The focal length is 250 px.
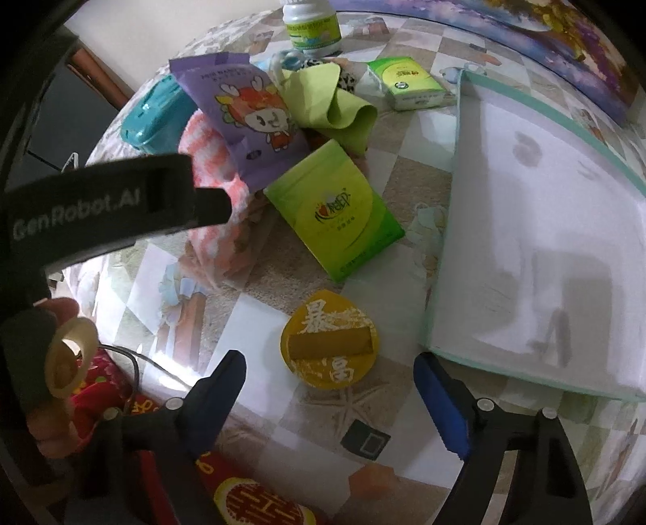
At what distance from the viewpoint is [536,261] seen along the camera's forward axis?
0.12 metres

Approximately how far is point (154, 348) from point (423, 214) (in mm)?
230

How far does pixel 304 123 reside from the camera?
0.12m

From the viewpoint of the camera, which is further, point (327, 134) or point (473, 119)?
point (473, 119)

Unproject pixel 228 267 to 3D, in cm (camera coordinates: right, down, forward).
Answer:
(-5.9, -1.0, 14.0)

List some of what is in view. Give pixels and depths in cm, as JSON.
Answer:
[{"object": "purple packet", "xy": [250, 117], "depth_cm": 10.3}, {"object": "round yellow disc", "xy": [329, 339], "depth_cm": 12.7}, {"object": "lime green cloth", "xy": [331, 101], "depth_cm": 11.1}]

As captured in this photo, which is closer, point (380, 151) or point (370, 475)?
point (370, 475)

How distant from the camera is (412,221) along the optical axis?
5.87 inches

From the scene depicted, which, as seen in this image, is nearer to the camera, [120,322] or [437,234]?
[437,234]

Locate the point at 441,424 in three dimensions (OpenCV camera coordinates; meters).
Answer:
(0.044, 0.054, 0.077)

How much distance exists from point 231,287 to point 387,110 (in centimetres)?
19.0

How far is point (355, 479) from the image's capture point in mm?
119

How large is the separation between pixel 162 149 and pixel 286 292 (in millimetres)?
135

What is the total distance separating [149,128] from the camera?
103 mm

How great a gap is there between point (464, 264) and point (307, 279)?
98 millimetres

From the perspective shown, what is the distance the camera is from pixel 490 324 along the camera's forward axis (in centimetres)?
12.6

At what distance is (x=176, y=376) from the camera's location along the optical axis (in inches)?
6.12

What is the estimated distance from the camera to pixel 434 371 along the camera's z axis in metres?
0.09
